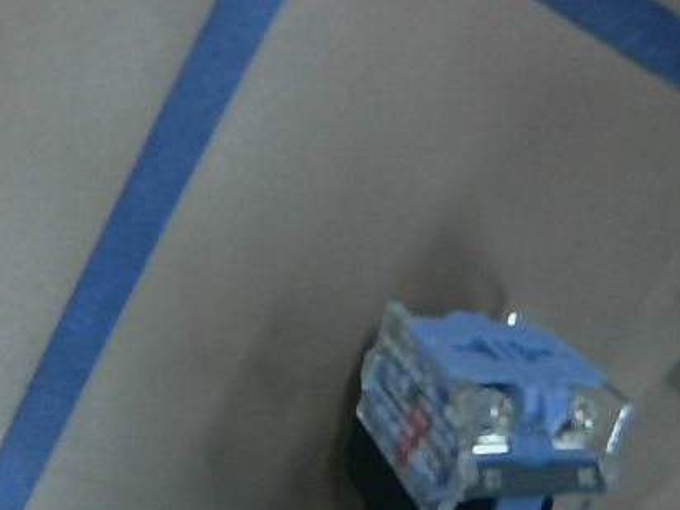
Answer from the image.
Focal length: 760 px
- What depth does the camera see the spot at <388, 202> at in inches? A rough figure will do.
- It's 6 inches away.
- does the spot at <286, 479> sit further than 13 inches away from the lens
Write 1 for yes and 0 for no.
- 0
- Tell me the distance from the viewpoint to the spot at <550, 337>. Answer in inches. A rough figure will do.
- Looks like 6 inches.
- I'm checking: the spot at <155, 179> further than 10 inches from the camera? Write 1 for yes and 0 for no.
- 0
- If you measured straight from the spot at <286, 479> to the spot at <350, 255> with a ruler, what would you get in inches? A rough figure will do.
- It comes to 2 inches.
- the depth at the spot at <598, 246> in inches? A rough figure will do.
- That's 6 inches.
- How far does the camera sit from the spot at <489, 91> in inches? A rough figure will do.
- Somewhere near 5 inches.
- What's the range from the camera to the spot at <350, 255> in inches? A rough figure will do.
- About 6 inches.
